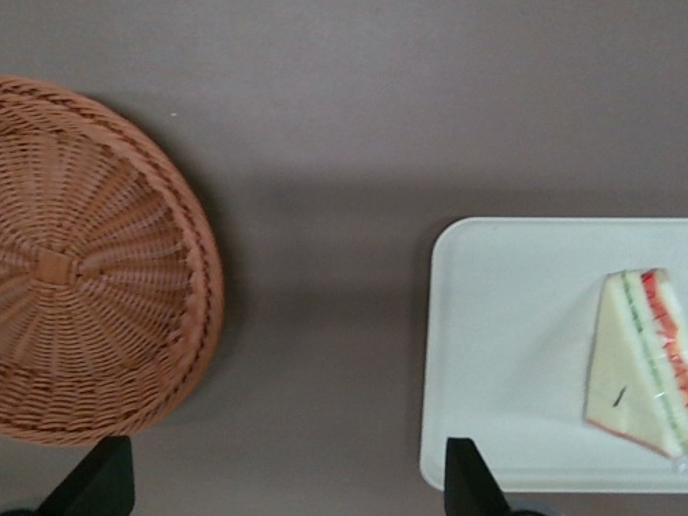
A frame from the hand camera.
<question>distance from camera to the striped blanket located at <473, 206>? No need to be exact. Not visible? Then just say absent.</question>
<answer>absent</answer>
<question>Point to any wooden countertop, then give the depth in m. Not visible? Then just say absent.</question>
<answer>absent</answer>
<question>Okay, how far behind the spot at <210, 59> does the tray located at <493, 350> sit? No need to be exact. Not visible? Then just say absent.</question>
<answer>0.07 m.</answer>
